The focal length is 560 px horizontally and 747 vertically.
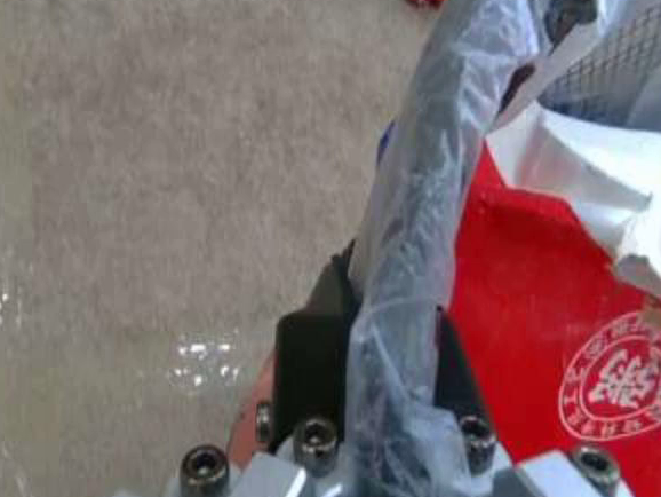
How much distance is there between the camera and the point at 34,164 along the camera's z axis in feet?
1.599

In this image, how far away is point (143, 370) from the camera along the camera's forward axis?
1.486 ft

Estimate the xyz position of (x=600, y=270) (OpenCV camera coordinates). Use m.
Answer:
(0.073, 0.005, 0.155)

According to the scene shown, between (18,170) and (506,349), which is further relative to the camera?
(18,170)

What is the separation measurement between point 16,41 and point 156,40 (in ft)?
0.445

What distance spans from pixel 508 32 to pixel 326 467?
2.87 inches

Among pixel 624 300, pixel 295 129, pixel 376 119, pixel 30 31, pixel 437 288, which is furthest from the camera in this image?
pixel 376 119

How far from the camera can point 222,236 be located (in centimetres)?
53.7

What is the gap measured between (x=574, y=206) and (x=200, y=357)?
0.378m

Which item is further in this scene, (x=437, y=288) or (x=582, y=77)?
(x=582, y=77)

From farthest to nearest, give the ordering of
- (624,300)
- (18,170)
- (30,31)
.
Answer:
(30,31) > (18,170) > (624,300)

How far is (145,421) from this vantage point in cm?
43.7

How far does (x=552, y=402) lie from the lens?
15.9 cm

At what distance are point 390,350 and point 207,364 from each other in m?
0.403

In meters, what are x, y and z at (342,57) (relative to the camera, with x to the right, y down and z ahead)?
(0.013, -0.177, 0.711)

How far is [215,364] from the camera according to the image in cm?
48.1

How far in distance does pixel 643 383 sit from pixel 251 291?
400 mm

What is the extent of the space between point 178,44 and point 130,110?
0.094m

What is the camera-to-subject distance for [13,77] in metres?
0.514

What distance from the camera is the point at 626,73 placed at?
173 millimetres

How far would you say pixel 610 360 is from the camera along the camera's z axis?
159mm

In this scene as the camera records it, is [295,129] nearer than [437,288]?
No

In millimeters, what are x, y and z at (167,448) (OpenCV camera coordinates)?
(-131, 120, 435)
